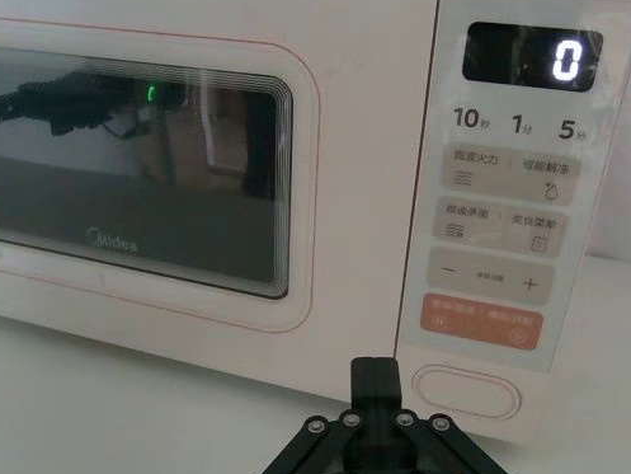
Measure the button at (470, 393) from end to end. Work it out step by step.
True size ≈ 5.7 cm
Opposite edges: (412, 381), (519, 403)
Size in the image = √((519 - 412)² + (403 - 381)²) = 109 px
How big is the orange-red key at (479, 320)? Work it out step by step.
True size ≈ 5.9 cm
Opposite edges: (421, 309), (539, 333)
Size in the image = √((539 - 421)² + (333 - 309)²) = 120 px
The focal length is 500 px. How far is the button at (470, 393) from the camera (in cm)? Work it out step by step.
Depth = focal length × true size / size in the image = 500 × 5.7 / 109 = 26.1 cm
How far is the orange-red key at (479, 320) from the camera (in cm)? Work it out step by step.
Depth = focal length × true size / size in the image = 500 × 5.9 / 120 = 24.6 cm
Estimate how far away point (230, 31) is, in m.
0.231
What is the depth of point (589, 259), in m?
0.511
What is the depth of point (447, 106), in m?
0.218
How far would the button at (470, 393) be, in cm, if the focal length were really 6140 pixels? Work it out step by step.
Depth = focal length × true size / size in the image = 6140 × 5.7 / 109 = 321.1 cm
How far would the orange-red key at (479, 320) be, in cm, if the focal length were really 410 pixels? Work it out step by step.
Depth = focal length × true size / size in the image = 410 × 5.9 / 120 = 20.2 cm
